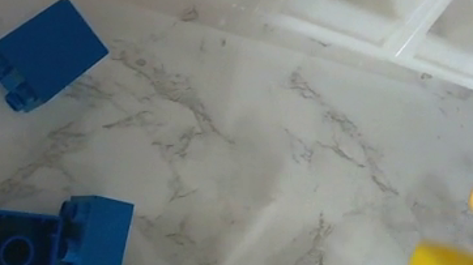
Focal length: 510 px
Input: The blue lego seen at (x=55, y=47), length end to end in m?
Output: That's around 0.046 metres.
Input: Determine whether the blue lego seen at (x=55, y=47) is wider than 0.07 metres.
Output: no
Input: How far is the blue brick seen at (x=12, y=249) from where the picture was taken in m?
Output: 0.204 metres or so.
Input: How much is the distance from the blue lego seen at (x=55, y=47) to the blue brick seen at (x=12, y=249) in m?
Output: I'd say 0.085 metres.
